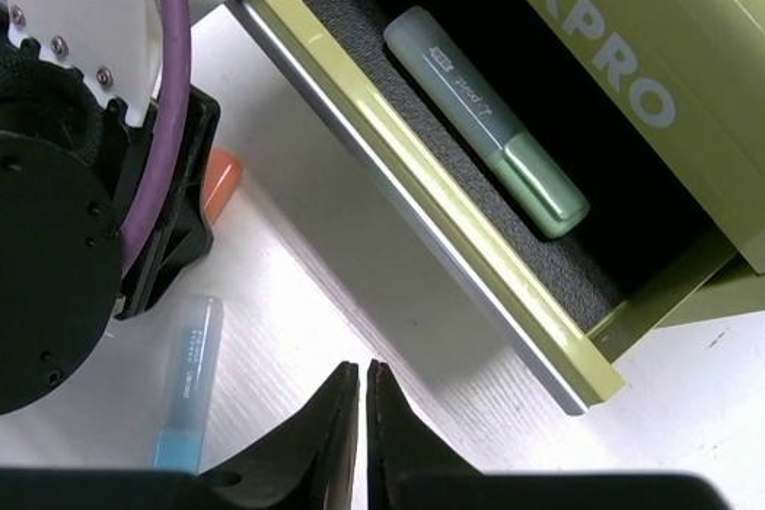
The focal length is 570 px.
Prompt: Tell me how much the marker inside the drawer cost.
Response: I can't tell its price from a photo.

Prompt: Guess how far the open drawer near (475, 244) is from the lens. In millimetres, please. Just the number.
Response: 191

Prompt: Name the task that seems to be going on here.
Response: Putting markers into a drawer, or taking them out.

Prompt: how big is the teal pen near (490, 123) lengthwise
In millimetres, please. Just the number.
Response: 118

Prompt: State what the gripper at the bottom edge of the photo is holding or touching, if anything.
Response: The gripper doesn't appear to be holding anything.

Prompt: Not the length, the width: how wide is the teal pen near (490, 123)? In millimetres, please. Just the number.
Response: 23

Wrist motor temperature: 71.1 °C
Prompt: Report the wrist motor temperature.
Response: 71.1 °C

